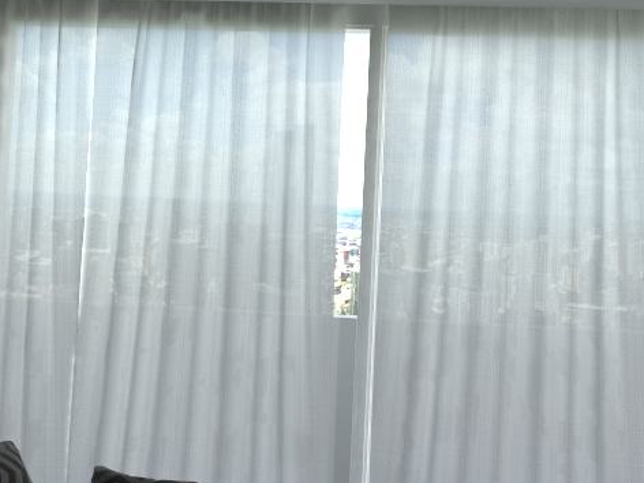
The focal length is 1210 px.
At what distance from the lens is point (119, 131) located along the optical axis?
527cm

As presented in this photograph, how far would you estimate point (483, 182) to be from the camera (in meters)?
4.93

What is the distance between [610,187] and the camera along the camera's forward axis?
4929mm

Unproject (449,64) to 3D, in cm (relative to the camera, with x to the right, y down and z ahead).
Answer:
(54, -75, 504)

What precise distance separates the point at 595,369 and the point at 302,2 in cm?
193

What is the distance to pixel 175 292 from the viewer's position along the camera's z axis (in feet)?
16.9

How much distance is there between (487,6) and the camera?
492 cm

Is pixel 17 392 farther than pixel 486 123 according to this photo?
Yes

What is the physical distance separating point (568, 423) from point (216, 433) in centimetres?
145

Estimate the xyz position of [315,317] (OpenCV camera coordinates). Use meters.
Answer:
(-0.03, 0.31, 5.11)

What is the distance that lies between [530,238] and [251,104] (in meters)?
1.32

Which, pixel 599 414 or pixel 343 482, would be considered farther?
pixel 343 482

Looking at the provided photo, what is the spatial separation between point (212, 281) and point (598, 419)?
170cm

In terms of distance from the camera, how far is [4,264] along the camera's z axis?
5340 mm

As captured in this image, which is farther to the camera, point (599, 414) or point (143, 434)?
point (143, 434)

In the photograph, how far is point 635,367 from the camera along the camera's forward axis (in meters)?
4.88

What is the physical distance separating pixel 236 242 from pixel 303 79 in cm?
75

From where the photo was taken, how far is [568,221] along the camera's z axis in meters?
4.93

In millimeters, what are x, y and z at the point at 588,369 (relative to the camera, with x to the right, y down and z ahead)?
(1079, 512, 4916)

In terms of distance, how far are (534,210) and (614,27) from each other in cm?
83

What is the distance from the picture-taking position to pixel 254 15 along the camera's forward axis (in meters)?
5.18
